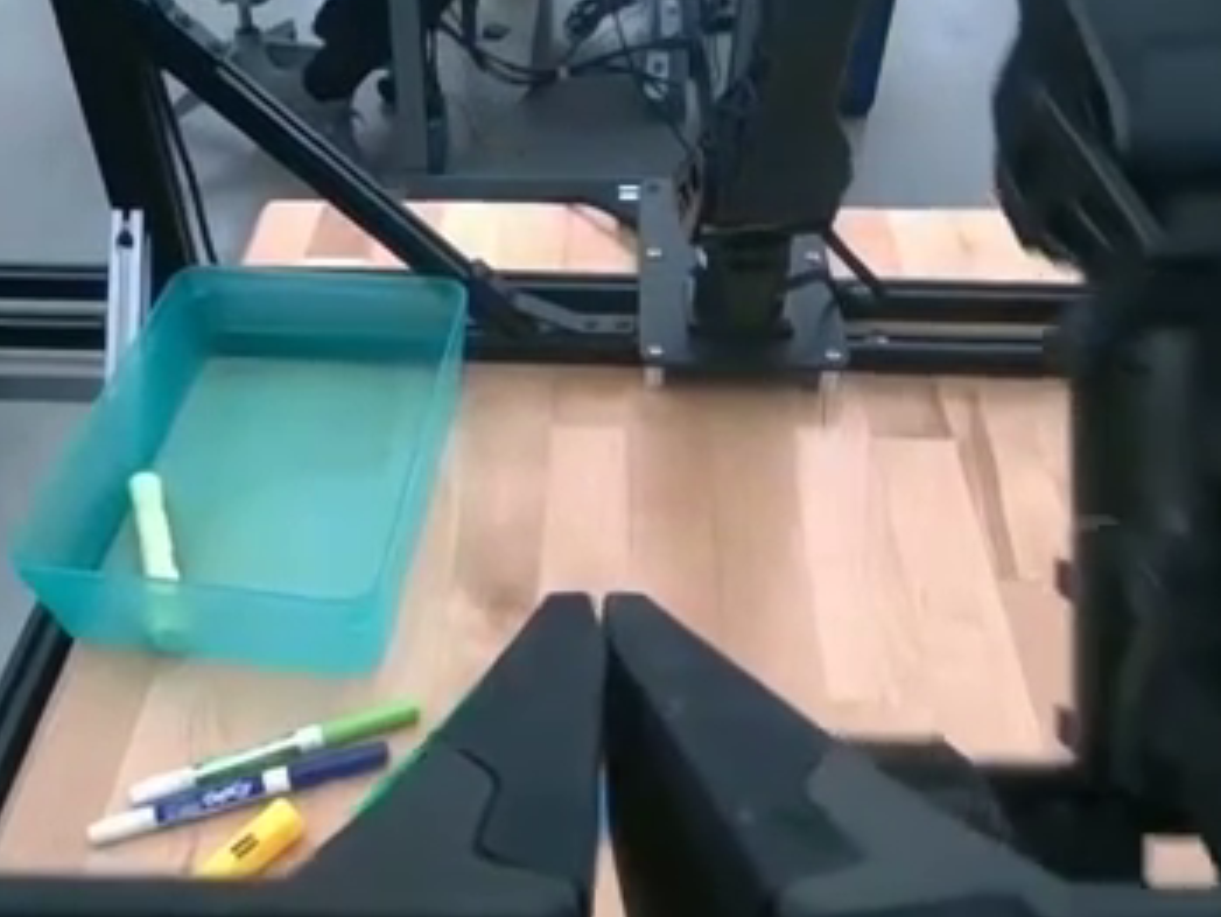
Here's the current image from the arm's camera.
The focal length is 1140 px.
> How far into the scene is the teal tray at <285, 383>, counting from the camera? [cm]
I'd say 72.8 cm.
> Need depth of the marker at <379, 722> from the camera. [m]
Maybe 0.533 m.
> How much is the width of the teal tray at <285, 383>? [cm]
About 19.8 cm across.
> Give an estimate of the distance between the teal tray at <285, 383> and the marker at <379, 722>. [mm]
Roughly 274 mm.
